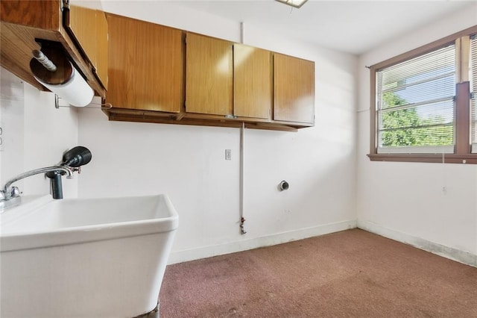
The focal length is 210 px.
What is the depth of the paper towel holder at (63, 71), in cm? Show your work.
Edge pixels: (41, 44), (86, 106)
True size ≈ 29.4 cm
Apparent size = sqrt((86 - 41)^2 + (106 - 44)^2) = 77 px
Depth = focal length * true size / apparent size = 210 * 29.4 / 77 = 80.2 cm
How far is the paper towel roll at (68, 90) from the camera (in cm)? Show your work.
Edge pixels: (34, 75), (93, 97)
True size ≈ 27.7 cm
Apparent size = sqrt((93 - 34)^2 + (97 - 75)^2) = 63 px
Depth = focal length * true size / apparent size = 210 * 27.7 / 63 = 92.3 cm
